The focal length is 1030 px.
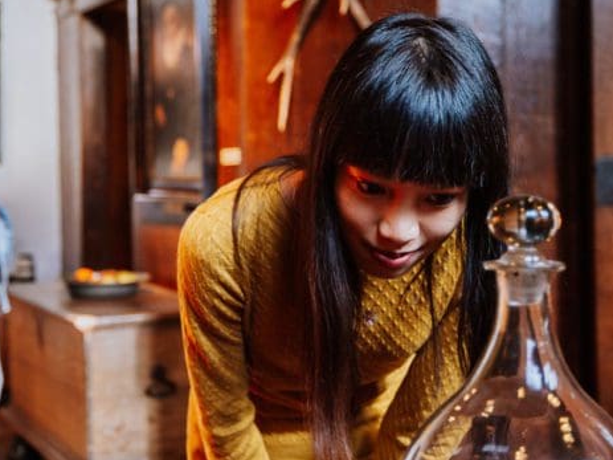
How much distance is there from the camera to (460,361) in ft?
4.30

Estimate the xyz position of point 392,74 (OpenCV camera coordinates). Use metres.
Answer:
(0.08, -0.15, 1.01)

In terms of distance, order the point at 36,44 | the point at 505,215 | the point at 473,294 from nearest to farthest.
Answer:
the point at 505,215
the point at 473,294
the point at 36,44

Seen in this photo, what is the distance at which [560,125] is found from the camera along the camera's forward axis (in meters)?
3.37

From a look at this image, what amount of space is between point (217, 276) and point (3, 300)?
73.9 inches

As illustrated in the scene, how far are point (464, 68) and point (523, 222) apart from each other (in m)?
0.42

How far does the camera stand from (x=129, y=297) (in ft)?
11.8

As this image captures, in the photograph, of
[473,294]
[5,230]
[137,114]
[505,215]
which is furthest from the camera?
[137,114]

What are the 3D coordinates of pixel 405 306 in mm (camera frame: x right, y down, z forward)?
(125, 97, 1325)

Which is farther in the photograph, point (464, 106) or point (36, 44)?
point (36, 44)

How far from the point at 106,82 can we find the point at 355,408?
4328mm

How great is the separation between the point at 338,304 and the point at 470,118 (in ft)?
0.97

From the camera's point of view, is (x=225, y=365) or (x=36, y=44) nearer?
(x=225, y=365)

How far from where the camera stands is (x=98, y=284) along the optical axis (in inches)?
139

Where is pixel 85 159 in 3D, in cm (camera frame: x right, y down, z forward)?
(-122, -39, 561)

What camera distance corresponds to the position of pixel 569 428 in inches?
28.7

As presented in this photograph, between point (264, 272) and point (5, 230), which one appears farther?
point (5, 230)

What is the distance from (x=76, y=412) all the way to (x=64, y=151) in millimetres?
2907

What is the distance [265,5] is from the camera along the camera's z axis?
358 cm

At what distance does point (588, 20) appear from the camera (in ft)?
10.7

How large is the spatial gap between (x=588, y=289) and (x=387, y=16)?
2.48 m

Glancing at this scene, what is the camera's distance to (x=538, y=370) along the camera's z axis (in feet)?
2.41

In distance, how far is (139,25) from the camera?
4408 mm
